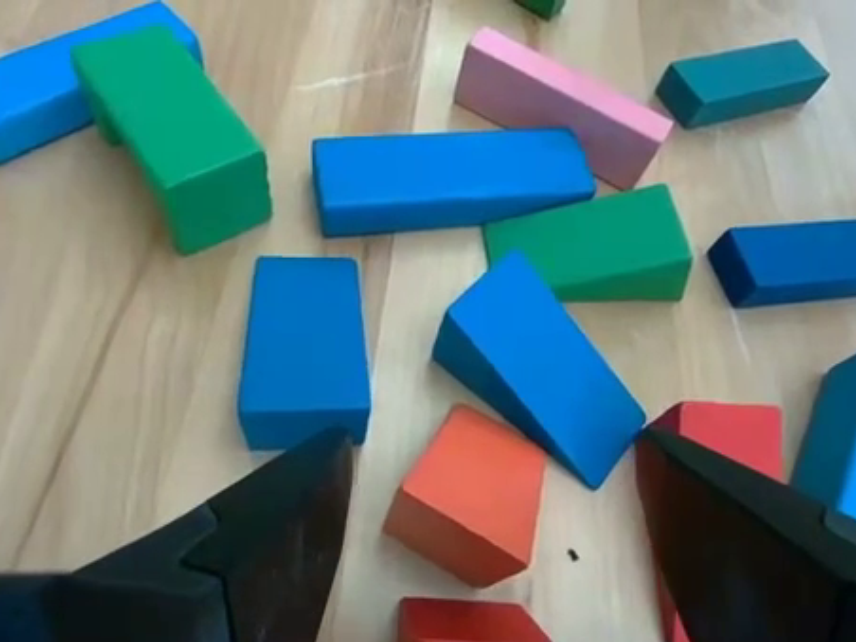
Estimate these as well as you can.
In this camera frame, the fingers aim at the orange-red block once they move down.
The off-center distance of the blue wedge from the gripper centerline is 0.016 m to the right.
The left-right offset of the orange-red block with respect to the end effector is 0.004 m to the left.
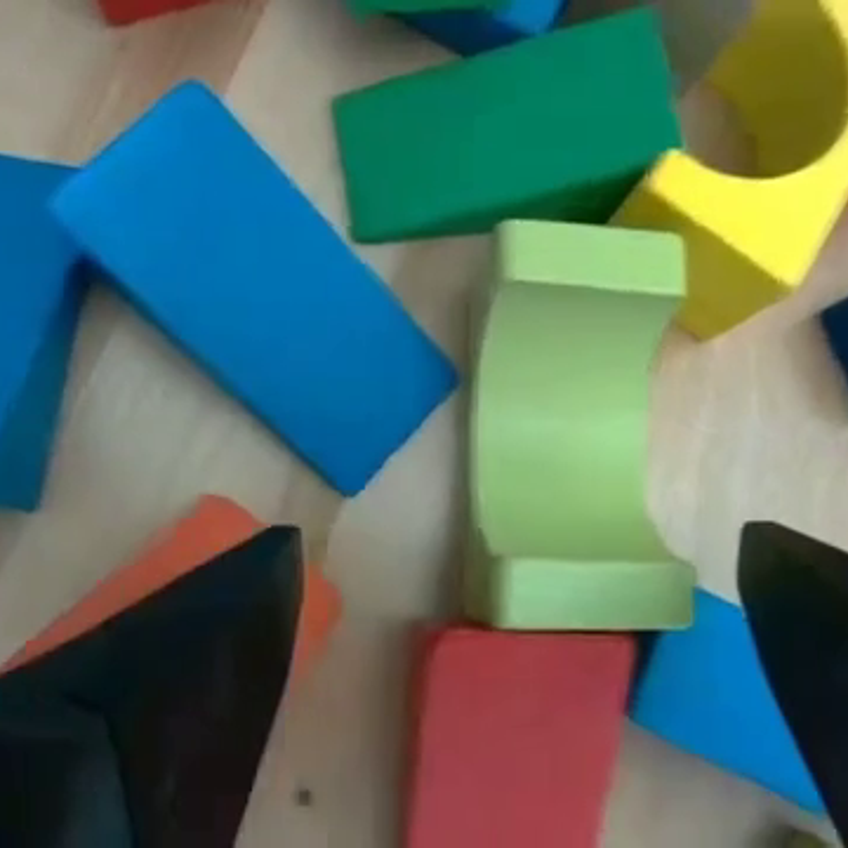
In this camera frame, the fingers aim at the light green arch at (575, 425) once they move up.
The off-center distance of the light green arch at (575, 425) from the gripper centerline is 0.011 m to the right.
